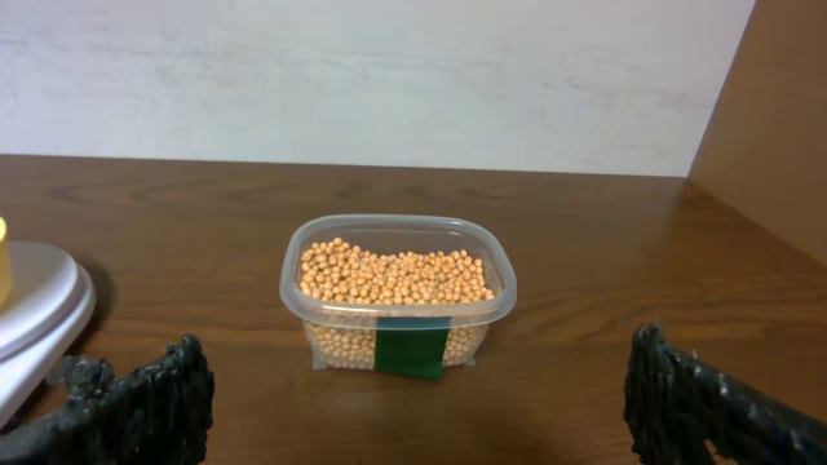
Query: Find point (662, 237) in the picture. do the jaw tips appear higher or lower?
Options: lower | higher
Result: lower
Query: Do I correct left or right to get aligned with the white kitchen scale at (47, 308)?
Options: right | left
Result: left
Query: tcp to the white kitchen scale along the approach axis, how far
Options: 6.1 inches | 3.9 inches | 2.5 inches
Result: 6.1 inches
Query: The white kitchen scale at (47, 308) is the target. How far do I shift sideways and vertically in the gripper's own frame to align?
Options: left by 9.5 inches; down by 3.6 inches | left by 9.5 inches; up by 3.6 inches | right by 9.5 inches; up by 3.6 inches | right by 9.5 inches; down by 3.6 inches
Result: left by 9.5 inches; down by 3.6 inches
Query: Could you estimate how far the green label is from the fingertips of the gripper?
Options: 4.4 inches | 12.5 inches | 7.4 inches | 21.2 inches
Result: 7.4 inches
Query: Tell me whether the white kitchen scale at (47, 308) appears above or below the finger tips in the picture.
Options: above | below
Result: above
